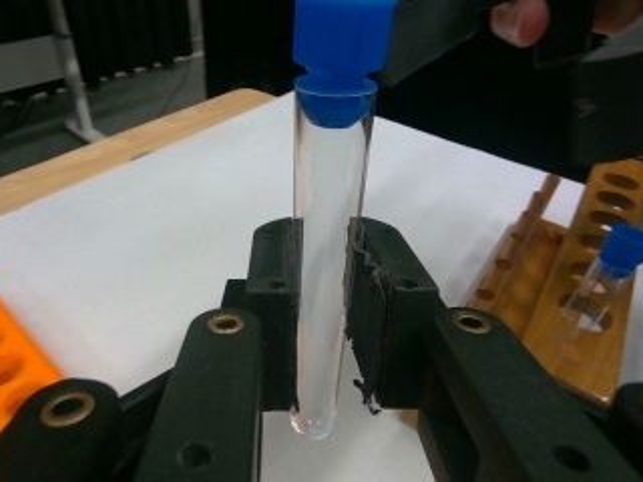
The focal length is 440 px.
[request] If the picture were mirrored top-to-bottom, would the matt blue plastic cap near (627, 244) then sit nearer the bottom edge than the blue-capped test tube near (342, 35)?
Options: no | yes
[reply] no
[request] If the image's left-right axis were kept as is, which side of the blue-capped test tube would the matt blue plastic cap near (627, 244) be on: right or left?
Options: left | right
[reply] right
[request] Would the matt blue plastic cap near (627, 244) be on the right or left hand side of a person looking over the camera's shoulder?
Options: left | right
[reply] right
[request] With scissors working up from the picture's bottom, which of the blue-capped test tube or the matt blue plastic cap near (627, 244) do they reach first?
Options: the matt blue plastic cap | the blue-capped test tube
[reply] the matt blue plastic cap
[request] If the camera were focused on the matt blue plastic cap near (627, 244), would switching to the blue-capped test tube mean focusing farther away?
Options: no | yes
[reply] no
